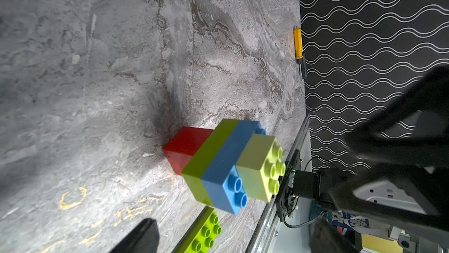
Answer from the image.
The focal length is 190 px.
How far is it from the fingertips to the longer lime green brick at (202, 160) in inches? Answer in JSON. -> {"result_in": 2.4}
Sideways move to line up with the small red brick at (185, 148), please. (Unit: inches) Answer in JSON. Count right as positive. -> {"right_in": -1.7}
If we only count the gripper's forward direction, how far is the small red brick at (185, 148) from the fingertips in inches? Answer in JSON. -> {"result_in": 3.0}
